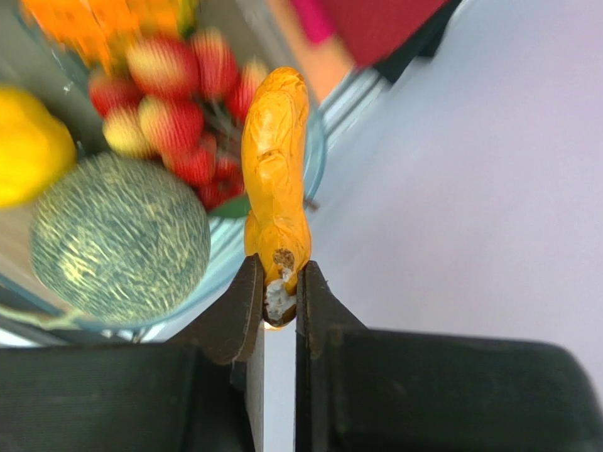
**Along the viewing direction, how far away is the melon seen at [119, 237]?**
0.232 m

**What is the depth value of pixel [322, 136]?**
0.327 m

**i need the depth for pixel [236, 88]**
0.264 m

